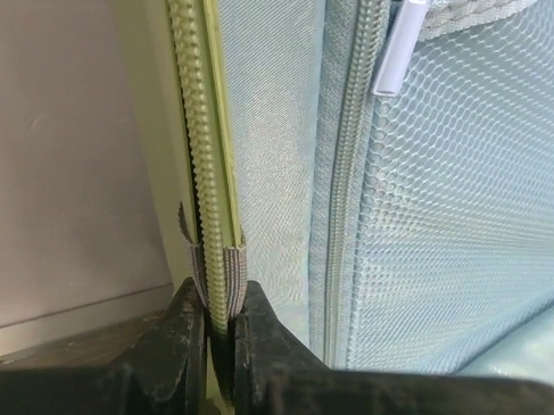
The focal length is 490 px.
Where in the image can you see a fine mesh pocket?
[519, 185]

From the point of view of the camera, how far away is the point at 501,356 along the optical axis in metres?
0.299

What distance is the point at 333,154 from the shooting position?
150 mm

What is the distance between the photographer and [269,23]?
0.117 m

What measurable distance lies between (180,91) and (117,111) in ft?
0.535

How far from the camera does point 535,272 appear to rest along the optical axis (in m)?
0.284

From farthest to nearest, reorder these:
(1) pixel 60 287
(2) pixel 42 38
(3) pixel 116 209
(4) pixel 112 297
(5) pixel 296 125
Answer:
(4) pixel 112 297 → (1) pixel 60 287 → (3) pixel 116 209 → (2) pixel 42 38 → (5) pixel 296 125

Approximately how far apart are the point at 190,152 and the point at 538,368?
0.300m

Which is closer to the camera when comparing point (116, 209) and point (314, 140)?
point (314, 140)

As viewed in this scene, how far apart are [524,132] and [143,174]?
19.6 cm

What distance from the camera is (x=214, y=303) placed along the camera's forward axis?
0.368 ft

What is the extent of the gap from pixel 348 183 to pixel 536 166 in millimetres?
115

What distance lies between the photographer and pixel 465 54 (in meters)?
0.163

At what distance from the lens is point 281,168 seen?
142 mm

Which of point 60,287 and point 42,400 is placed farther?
point 60,287

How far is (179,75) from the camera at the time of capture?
0.313 ft

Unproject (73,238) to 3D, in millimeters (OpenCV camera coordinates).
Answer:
(-128, 19, 297)

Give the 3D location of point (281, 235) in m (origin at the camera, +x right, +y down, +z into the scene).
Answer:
(0.001, 0.009, 0.154)
